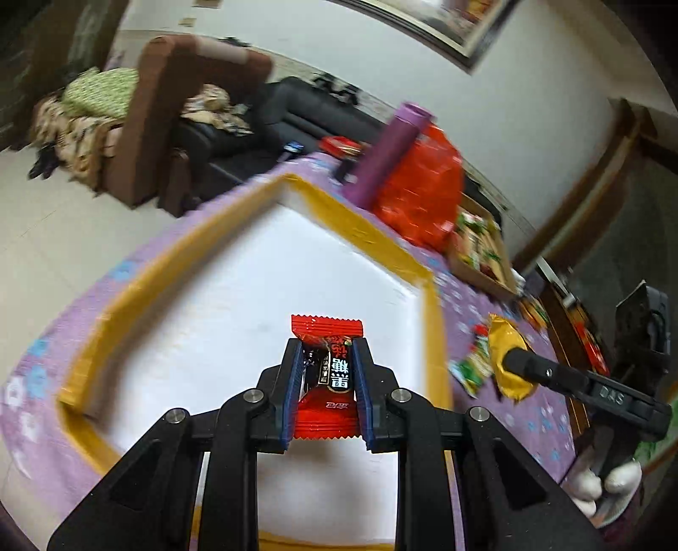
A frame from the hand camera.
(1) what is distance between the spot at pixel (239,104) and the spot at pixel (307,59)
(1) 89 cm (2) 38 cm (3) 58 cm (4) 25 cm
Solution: (3) 58 cm
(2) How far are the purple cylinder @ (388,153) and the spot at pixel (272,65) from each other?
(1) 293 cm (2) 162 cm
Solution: (2) 162 cm
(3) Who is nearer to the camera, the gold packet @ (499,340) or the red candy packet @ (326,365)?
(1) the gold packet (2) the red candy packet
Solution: (2) the red candy packet
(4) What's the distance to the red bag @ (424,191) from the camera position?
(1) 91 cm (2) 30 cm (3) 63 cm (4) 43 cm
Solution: (4) 43 cm
